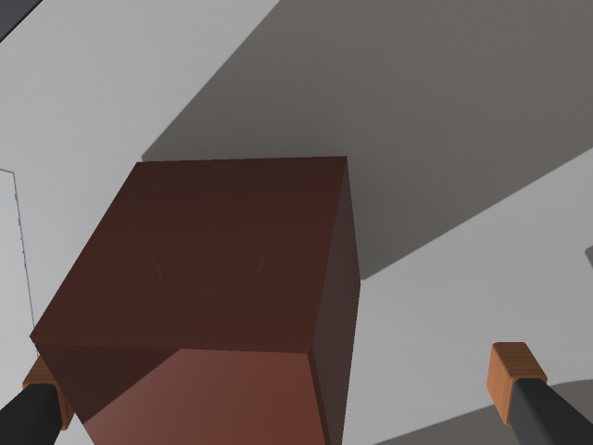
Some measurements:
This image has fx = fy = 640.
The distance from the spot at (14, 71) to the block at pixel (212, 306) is 7.9 centimetres.
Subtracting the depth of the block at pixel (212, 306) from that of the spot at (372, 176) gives 3.6 centimetres.
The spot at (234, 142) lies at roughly 15.2 centimetres from the camera.
